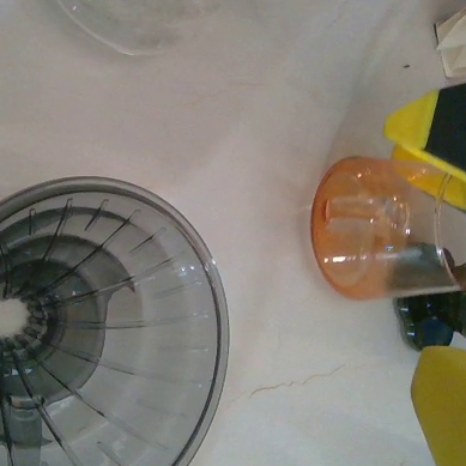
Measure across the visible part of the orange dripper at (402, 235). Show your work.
Real size ≈ 9.2 cm
Edges: (396, 159), (408, 295)
Size in pixels = √((408 − 396)² + (295 − 159)²) = 137 px
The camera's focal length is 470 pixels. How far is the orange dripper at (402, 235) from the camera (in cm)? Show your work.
Distance = focal length × real size / size in pixels = 470 × 9.2 / 137 = 31.6 cm
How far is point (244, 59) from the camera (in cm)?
29.9
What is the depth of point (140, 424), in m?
0.167
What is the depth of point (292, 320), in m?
0.310
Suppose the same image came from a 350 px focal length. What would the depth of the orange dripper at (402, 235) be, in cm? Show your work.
Distance = focal length × real size / size in pixels = 350 × 9.2 / 137 = 23.5 cm
